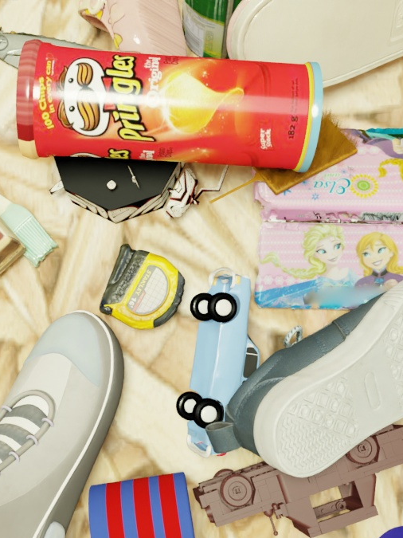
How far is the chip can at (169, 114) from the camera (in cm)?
54.7
